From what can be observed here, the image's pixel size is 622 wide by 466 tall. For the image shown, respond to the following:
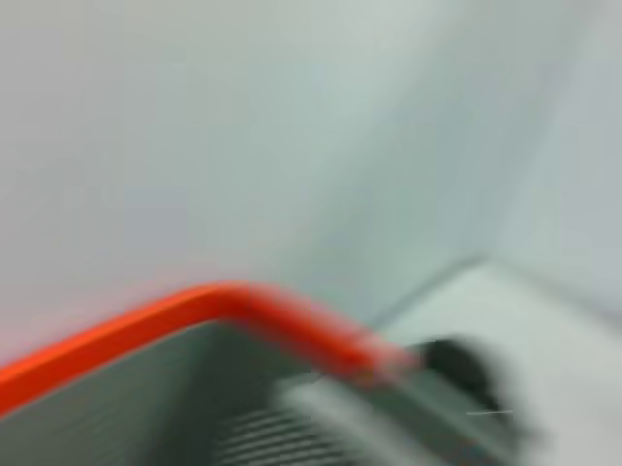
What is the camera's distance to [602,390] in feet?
2.219

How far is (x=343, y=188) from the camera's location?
485 mm

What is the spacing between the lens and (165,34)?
27.9 cm

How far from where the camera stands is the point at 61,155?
0.884 ft

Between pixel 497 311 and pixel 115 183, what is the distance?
0.600 meters

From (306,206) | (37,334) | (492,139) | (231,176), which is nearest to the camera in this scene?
(37,334)

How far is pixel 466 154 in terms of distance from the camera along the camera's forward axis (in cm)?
66.4

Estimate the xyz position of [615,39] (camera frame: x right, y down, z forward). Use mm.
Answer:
(366, -233, 703)

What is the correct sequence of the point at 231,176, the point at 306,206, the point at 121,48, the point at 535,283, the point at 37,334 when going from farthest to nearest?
the point at 535,283 > the point at 306,206 > the point at 231,176 > the point at 37,334 > the point at 121,48

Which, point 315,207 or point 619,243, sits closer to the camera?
point 315,207

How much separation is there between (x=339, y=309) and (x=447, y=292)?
255 mm

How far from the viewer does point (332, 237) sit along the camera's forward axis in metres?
0.511

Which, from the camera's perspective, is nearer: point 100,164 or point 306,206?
point 100,164

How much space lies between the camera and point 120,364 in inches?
13.48

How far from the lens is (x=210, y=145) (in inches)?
13.31

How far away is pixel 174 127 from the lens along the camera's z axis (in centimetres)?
31.1

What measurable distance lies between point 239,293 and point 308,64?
15.1 cm

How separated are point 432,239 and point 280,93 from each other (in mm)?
391

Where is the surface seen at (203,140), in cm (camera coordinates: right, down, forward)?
(-5.7, -5.4, 33.2)

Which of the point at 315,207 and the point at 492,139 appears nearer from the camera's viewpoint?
the point at 315,207

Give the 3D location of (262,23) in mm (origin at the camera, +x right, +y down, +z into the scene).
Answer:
(-23, -117, 325)

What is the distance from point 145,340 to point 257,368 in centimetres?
8.0

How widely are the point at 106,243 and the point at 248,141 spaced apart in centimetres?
10.6
